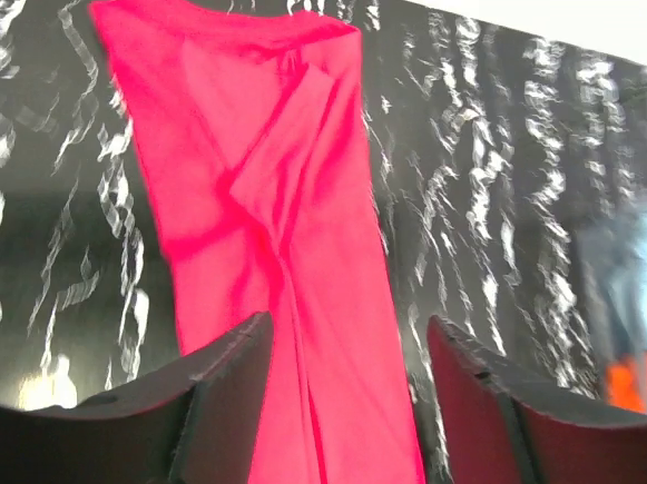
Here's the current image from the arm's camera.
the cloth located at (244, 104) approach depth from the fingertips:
0.29 m
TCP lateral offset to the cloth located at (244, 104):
left: 0.10 m
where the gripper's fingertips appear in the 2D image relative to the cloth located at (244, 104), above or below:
below
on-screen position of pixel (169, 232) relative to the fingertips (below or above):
above
